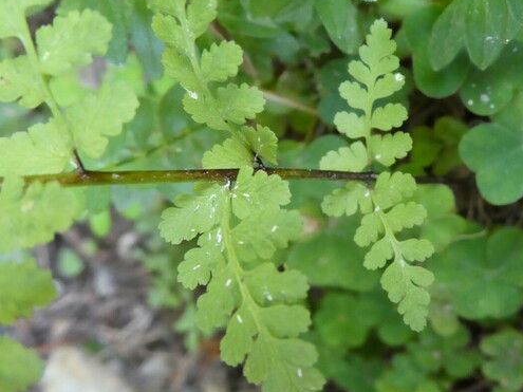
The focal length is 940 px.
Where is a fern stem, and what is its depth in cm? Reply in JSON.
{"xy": [191, 176], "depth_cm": 16.7}
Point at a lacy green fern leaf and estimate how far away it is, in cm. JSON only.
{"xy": [389, 187], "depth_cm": 17.2}
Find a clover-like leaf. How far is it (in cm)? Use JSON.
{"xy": [492, 268], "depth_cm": 22.7}
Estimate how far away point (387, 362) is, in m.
0.28
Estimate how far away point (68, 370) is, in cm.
32.5
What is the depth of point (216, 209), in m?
0.17
